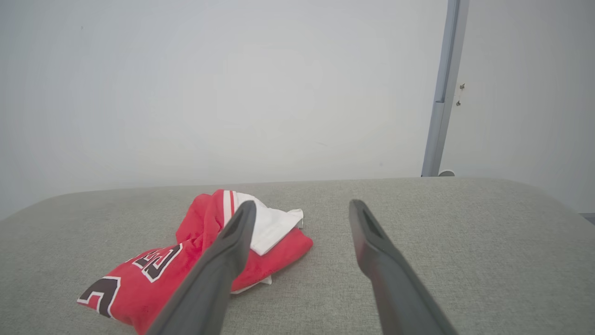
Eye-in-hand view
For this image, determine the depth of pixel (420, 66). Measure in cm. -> 49.2 cm
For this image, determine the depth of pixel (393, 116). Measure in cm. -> 53.9 cm
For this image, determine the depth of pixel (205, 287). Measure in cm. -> 6.7 cm
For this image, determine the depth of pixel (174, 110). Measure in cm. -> 55.3 cm
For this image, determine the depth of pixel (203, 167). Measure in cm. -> 61.4 cm
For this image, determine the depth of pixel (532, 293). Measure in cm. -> 20.4 cm
